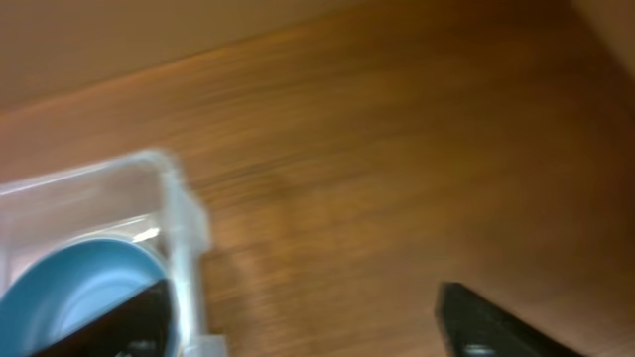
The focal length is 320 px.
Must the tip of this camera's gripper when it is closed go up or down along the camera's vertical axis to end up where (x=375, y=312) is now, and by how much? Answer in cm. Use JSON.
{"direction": "down", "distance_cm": 12.5}

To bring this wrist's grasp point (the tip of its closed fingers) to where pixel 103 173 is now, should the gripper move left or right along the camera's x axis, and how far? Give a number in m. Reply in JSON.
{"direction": "left", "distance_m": 0.211}

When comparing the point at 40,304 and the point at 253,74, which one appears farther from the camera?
the point at 253,74

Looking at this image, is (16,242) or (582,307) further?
(16,242)

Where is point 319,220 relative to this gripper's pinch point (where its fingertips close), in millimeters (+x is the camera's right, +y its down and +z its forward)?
(7, 21, 323)

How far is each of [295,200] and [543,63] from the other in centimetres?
42.8

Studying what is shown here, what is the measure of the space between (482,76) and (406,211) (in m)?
0.245

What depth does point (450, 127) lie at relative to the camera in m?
0.454

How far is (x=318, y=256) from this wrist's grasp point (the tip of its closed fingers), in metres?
0.315

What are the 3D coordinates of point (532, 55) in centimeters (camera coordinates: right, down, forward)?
(33.5, -18.8, 49.0)

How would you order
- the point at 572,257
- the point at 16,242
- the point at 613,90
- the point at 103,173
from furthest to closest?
1. the point at 613,90
2. the point at 16,242
3. the point at 572,257
4. the point at 103,173

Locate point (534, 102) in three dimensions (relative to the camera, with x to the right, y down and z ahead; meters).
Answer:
(0.318, -0.108, 0.462)

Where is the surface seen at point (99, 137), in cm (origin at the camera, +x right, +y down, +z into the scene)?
(-32.1, -6.0, 47.7)

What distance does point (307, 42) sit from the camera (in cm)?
51.8

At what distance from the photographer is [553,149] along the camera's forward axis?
0.436 m

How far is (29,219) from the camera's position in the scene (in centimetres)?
37.8

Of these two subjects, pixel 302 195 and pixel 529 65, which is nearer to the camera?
pixel 302 195

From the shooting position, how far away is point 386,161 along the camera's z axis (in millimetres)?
441

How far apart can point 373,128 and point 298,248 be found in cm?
19.8

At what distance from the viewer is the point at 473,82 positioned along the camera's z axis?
478 mm

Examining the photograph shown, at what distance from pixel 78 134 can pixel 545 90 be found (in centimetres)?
69.6

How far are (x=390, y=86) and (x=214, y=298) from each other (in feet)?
1.247

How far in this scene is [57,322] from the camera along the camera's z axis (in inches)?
14.22

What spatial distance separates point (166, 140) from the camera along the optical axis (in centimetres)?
47.0

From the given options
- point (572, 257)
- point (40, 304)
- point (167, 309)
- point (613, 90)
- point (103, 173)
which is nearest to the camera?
point (167, 309)

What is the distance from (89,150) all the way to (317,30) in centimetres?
39.6

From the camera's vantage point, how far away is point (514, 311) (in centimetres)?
37.0
